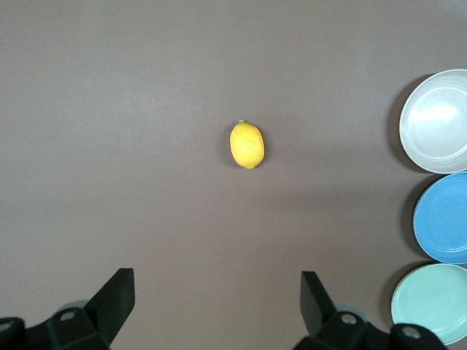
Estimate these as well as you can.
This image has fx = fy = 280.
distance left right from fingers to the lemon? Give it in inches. 1.2 in right
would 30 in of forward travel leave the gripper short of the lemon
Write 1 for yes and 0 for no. 0
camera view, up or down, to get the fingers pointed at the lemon up
